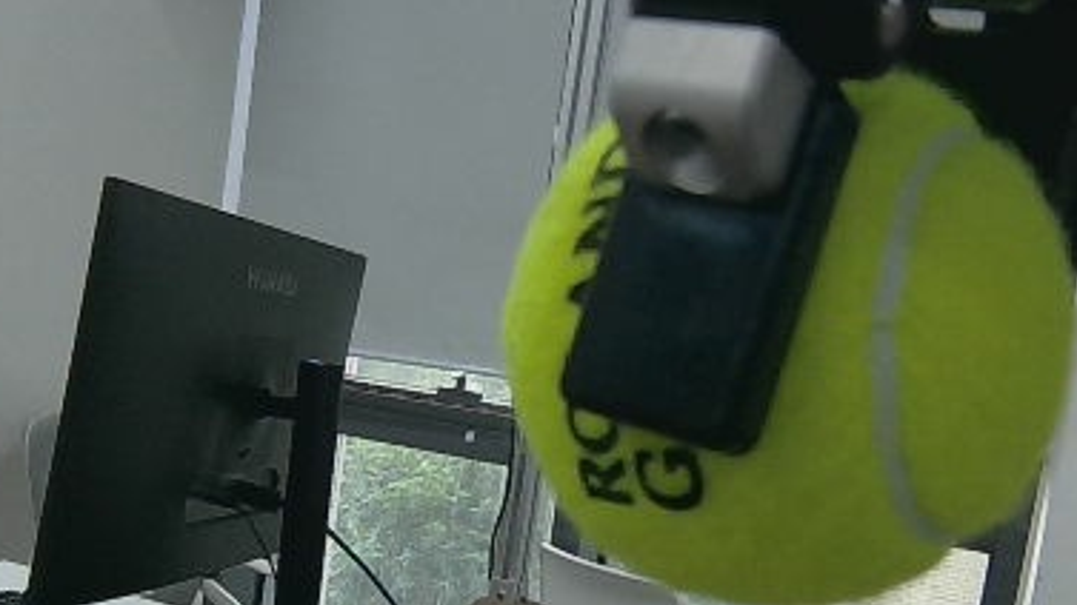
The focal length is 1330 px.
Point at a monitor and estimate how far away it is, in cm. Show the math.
Location: (195, 440)
Opposite edges: (177, 581), (245, 219)
Span in the image = sqrt((245 - 177)^2 + (581 - 219)^2) = 368 px
True span ≈ 31.3 cm
Distance from the camera = focal length * true span / span in the image = 1330 * 31.3 / 368 = 113.1 cm
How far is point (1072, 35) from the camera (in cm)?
17.3
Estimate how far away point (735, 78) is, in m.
0.121
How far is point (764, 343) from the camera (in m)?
0.129
